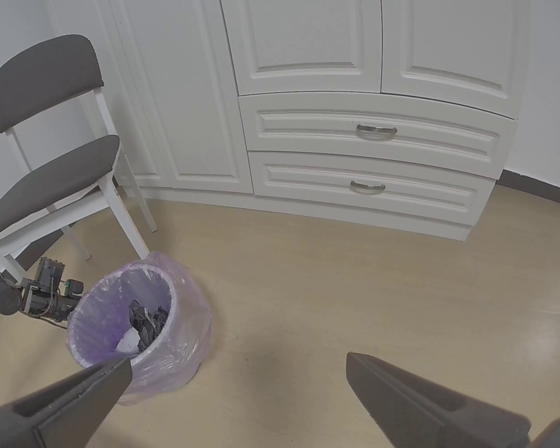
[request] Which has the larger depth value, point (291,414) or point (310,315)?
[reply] Point (310,315).
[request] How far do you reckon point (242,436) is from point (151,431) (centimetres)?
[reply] Approx. 20.7 centimetres.
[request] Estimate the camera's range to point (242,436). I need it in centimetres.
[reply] Approx. 36.0 centimetres.
